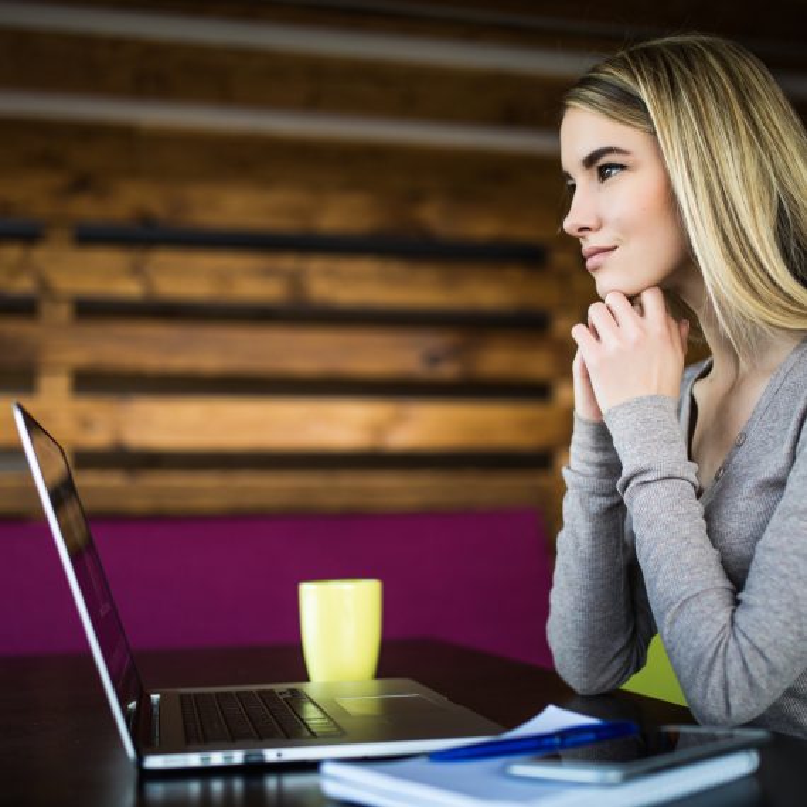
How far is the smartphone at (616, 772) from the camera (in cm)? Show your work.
Edges: (522, 777), (756, 729)
True size across the view ~ 13.3 cm
Size in pixels = sqrt((756 - 522)**2 + (777 - 729)**2) = 239 px
Focal length ~ 1130 px
Distance = focal length * true size / size in pixels = 1130 * 13.3 / 239 = 62.9 cm
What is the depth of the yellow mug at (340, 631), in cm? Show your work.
Edges: (340, 579), (340, 682)
True size across the view ~ 9.7 cm
Size in pixels = 682 - 579 = 103 px
Distance = focal length * true size / size in pixels = 1130 * 9.7 / 103 = 106.4 cm
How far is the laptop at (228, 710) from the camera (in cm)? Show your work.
Edges: (12, 409), (498, 732)
True size across the view ~ 41.9 cm
Size in pixels = sqrt((498 - 12)**2 + (732 - 409)**2) = 584 px
Distance = focal length * true size / size in pixels = 1130 * 41.9 / 584 = 81.1 cm
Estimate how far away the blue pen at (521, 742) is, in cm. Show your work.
Edges: (432, 761), (636, 727)
True size across the view ~ 11.6 cm
Size in pixels = sqrt((636 - 432)**2 + (761 - 727)**2) = 207 px
Distance = focal length * true size / size in pixels = 1130 * 11.6 / 207 = 63.3 cm
